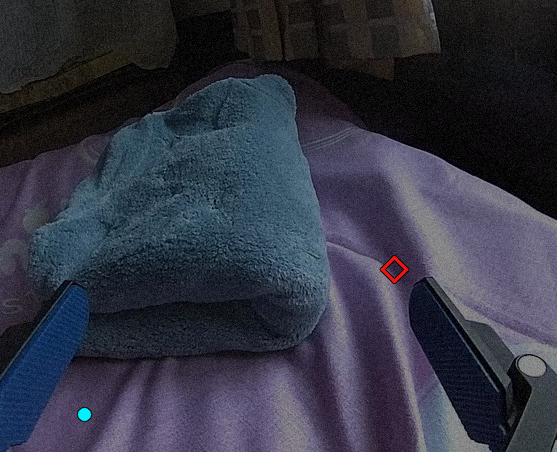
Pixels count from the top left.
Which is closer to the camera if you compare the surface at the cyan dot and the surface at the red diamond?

surface at the cyan dot

